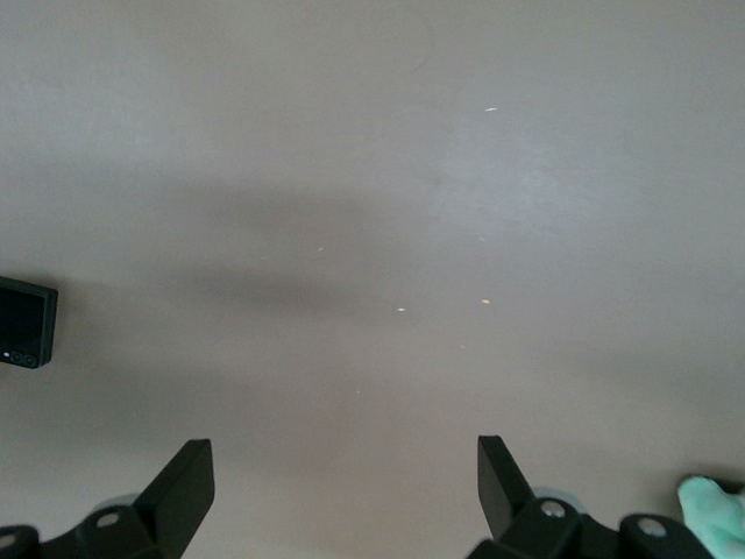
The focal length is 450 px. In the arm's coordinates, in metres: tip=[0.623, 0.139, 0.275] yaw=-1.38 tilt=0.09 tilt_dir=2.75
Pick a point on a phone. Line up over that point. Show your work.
Phone: pixel (25, 322)
Spot straight below the gripper: (374, 289)
Gap right in the image ≈ -0.341 m
Gap up in the image ≈ -0.028 m
Image right, in the arm's axes = (cos(yaw), sin(yaw)) = (cos(-1.38), sin(-1.38)) = (0.190, -0.982)
Image up, in the arm's axes = (-sin(yaw), cos(yaw)) = (0.982, 0.190)
Move = gap right × image right + gap up × image up = -0.341 × (0.190, -0.982) + (-0.028) × (0.982, 0.190) = (-0.092, 0.330) m
Goal = tip + move = (0.623, 0.139) + (-0.092, 0.330) = (0.531, 0.469) m
Distance to move = √((-0.092)² + 0.330²) = 0.343 m
Lined up before moving (within 0.02 m)? 0.343 ≥ 0.02, so no
